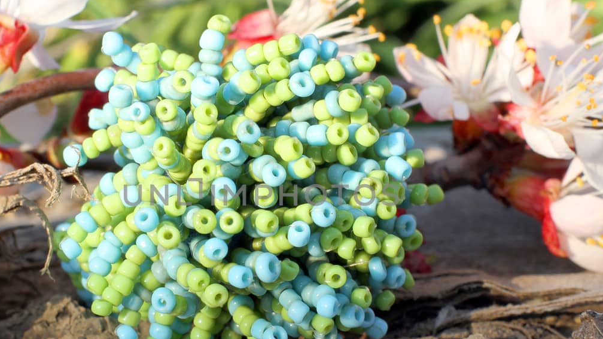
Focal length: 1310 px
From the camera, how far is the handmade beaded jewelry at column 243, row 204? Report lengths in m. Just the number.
0.120
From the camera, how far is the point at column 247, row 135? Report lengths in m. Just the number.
0.115
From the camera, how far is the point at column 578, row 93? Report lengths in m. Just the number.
0.135
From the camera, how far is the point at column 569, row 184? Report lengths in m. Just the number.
0.140
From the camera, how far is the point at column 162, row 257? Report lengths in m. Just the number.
0.119
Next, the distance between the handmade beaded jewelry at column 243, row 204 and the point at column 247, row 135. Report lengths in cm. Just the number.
0.8
